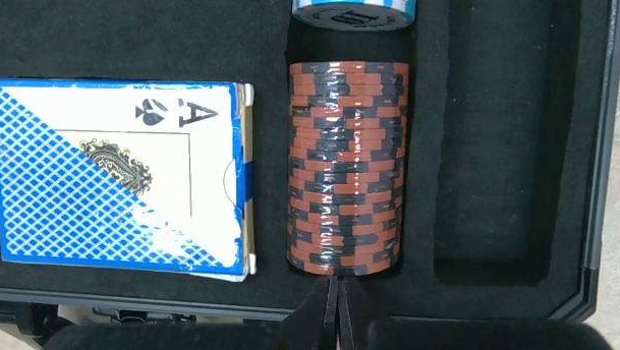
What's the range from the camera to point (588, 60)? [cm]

Measured from the camera, point (588, 60) is 13.5 cm away.

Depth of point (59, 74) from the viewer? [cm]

Point (59, 74) appears at a camera distance of 16.1 cm.

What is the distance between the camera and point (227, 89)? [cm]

Point (227, 89) is at a depth of 14.3 cm.

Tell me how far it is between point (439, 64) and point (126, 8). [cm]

The vector from point (439, 64) to point (126, 8) has a length of 10.7 cm.

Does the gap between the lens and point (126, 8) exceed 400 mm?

no

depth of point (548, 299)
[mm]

Relative to the camera, point (548, 299) sits at a depth of 148 mm.

